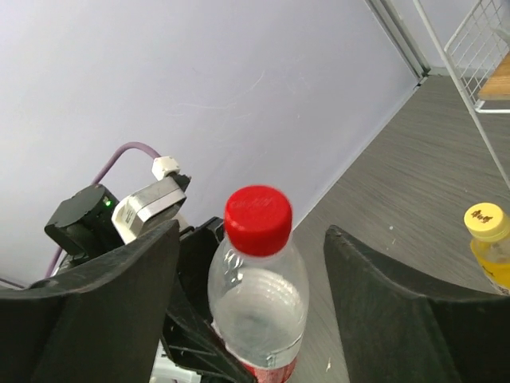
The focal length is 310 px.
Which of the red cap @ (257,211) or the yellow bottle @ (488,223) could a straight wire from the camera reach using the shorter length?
the red cap
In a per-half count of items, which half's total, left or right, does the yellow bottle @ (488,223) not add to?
left
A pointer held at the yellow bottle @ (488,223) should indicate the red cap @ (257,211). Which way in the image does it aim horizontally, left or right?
left
